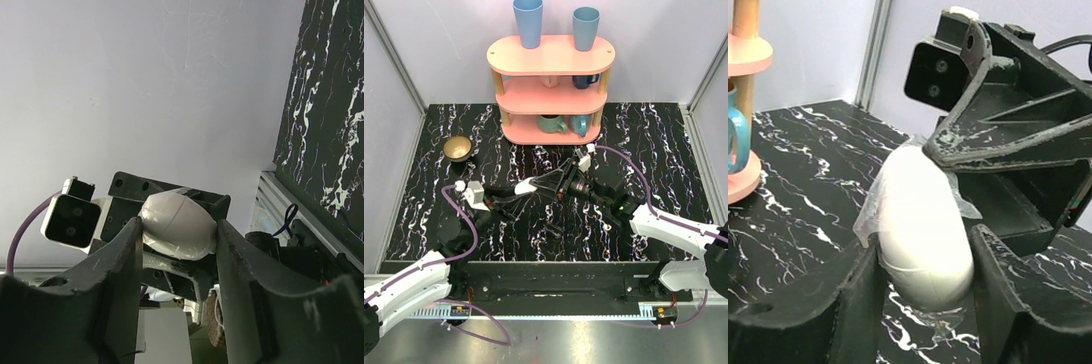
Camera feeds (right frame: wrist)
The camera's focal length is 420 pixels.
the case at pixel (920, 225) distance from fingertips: 1.4 inches
